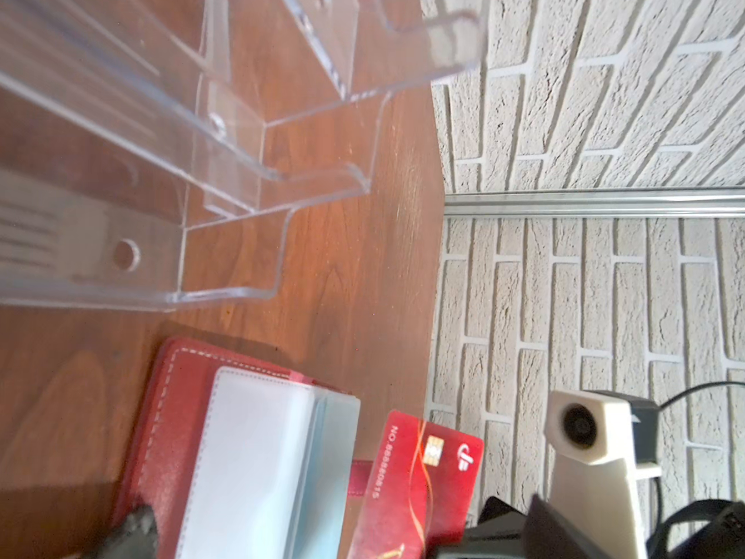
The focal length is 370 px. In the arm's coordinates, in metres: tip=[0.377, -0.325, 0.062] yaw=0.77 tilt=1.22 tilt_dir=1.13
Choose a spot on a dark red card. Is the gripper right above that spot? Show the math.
Dark red card: pixel (420, 488)
Going straight down, the gripper lands at: (207, 489)
Gap right in the image ≈ 0.077 m
Gap up in the image ≈ -0.034 m
Image right, in the arm's axes = (cos(yaw), sin(yaw)) = (cos(0.77), sin(0.77)) = (0.718, 0.696)
Image up, in the arm's axes = (-sin(yaw), cos(yaw)) = (-0.696, 0.718)
Move = gap right · image right + gap up · image up = 0.077 · (0.718, 0.696) + (-0.034) · (-0.696, 0.718) = (0.079, 0.029) m
Goal = tip + move = (0.377, -0.325) + (0.079, 0.029) = (0.456, -0.296) m
Length of the move = √(0.079² + 0.029²) = 0.084 m
Lined up (within 0.02 m)? 0.084 ≥ 0.02, so no
